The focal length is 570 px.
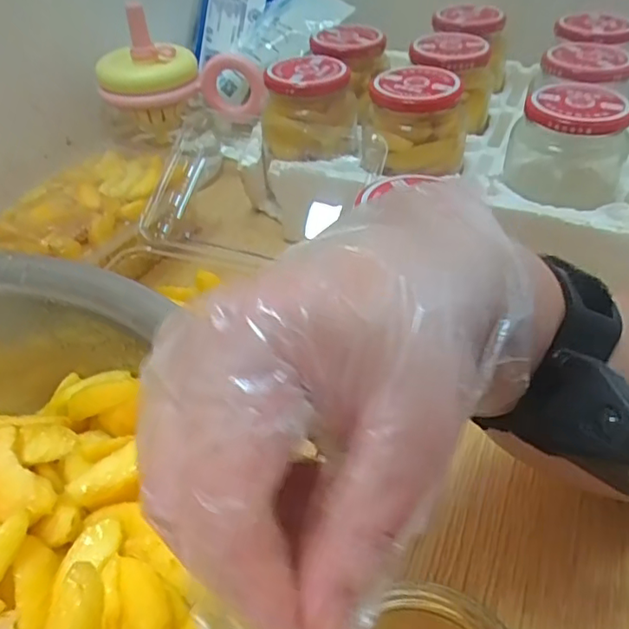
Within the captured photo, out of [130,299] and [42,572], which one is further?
[130,299]

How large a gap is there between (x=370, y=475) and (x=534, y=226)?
322 mm

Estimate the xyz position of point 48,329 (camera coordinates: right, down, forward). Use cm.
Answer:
(-14.9, 0.8, 32.0)

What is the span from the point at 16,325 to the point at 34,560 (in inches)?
5.68

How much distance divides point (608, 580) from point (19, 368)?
1.121 ft

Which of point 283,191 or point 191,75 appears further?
point 191,75

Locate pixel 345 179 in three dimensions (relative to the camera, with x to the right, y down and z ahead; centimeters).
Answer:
(2.5, -10.8, 46.0)

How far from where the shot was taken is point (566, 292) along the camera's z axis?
21.9 cm

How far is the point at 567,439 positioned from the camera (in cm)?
21.9

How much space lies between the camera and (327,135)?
0.457 metres

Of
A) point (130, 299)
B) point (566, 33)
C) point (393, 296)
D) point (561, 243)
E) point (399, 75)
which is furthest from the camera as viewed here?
point (566, 33)

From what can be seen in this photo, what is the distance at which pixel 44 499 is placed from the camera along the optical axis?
240 millimetres

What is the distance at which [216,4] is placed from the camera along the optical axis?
0.749 metres

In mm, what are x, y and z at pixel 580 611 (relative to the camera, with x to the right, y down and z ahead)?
(131, 146, 283)

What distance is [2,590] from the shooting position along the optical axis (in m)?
0.212

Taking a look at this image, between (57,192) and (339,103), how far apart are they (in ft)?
0.778

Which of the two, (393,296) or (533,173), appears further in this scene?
(533,173)

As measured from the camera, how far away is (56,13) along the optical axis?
516mm

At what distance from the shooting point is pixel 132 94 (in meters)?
0.559

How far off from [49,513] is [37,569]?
0.023 metres

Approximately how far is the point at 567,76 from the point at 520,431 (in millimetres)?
344

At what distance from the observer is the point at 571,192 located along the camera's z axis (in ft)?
1.625

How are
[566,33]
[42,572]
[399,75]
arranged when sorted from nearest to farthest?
[42,572], [399,75], [566,33]
